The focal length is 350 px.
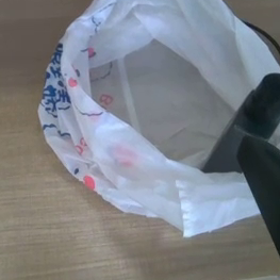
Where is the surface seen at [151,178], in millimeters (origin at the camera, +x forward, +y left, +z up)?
(311, -9, -33)

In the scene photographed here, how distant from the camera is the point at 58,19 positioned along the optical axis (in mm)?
513

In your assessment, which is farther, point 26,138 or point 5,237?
point 26,138

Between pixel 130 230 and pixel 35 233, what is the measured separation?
0.303ft

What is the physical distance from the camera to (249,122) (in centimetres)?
32.7

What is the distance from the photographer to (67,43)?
38.5 cm

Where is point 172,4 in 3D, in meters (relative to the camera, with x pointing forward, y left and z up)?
(0.454, -0.037, 0.162)

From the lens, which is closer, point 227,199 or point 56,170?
point 227,199

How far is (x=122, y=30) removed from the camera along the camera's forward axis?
0.471 metres

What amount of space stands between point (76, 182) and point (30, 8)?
0.305 meters

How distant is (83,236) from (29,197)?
0.224 ft

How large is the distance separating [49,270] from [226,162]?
196 millimetres

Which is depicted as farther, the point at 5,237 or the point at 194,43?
the point at 194,43

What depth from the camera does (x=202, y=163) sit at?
402 millimetres

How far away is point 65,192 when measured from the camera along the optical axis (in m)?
0.354

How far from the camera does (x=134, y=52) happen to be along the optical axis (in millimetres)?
492

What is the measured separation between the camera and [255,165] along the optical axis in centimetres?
12.6

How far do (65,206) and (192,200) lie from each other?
126 millimetres

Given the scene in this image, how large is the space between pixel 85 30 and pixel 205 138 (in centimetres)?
18.5

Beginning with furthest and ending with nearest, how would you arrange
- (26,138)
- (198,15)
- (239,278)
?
1. (198,15)
2. (26,138)
3. (239,278)

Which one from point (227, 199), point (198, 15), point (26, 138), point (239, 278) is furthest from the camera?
point (198, 15)

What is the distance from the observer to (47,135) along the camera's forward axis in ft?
1.183

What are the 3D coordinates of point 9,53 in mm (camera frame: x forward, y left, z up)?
(457, 174, 116)
